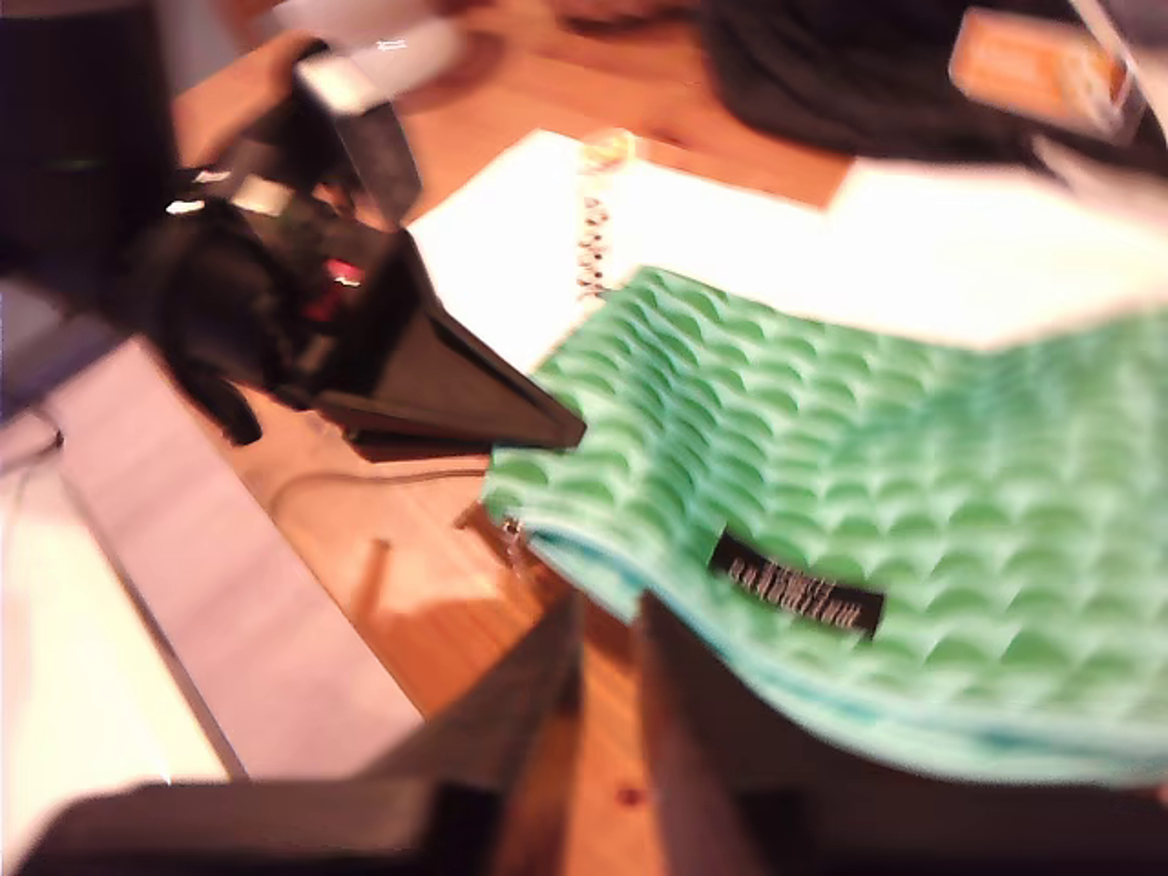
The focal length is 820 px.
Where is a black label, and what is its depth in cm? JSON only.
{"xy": [842, 606], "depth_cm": 24.7}
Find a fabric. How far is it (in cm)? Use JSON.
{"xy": [982, 488], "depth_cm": 24.6}
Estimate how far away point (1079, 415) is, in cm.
24.3
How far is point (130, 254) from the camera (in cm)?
26.6
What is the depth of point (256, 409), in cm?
46.0
